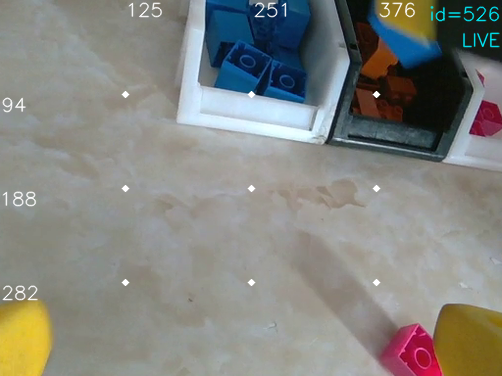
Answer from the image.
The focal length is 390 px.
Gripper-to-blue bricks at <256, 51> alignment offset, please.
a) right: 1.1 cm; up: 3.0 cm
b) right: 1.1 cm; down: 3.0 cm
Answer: a) right: 1.1 cm; up: 3.0 cm
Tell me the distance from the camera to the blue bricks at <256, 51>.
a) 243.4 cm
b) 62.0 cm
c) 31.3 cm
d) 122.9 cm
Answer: c) 31.3 cm
